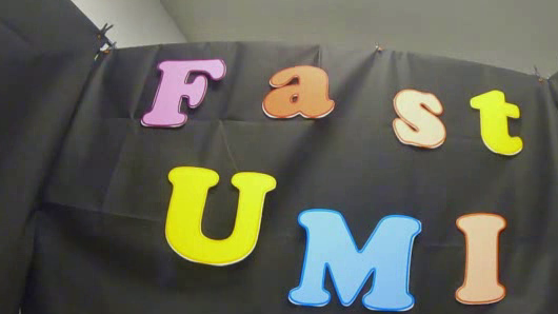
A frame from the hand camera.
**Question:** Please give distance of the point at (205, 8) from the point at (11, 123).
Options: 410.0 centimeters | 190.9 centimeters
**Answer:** 190.9 centimeters

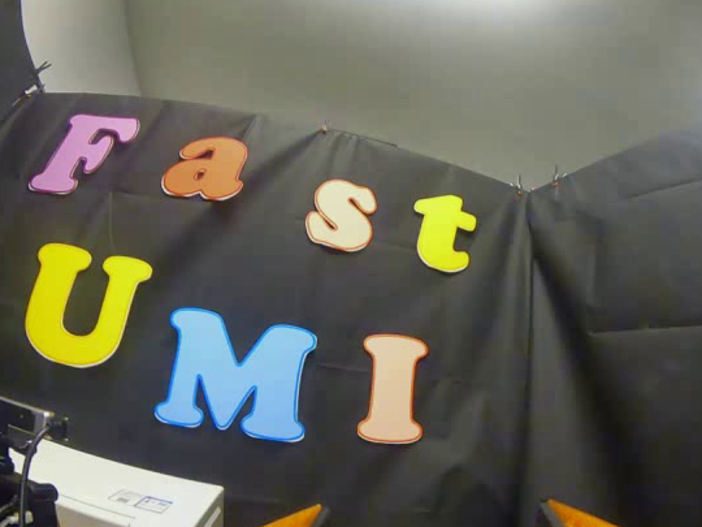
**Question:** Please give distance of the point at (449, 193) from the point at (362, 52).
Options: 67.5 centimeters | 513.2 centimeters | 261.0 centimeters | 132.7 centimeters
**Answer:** 132.7 centimeters

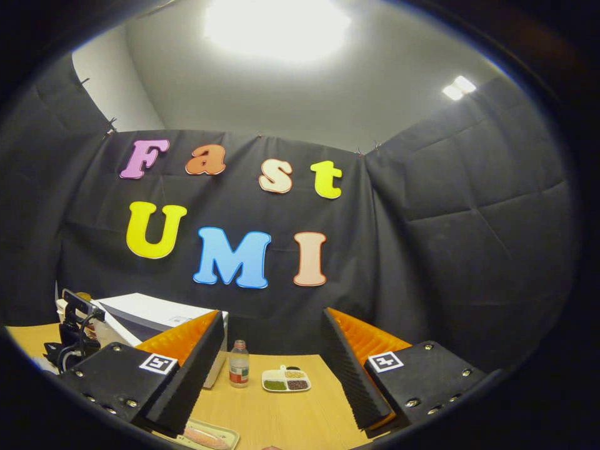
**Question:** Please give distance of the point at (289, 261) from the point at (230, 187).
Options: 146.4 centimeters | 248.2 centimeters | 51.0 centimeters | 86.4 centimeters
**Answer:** 51.0 centimeters

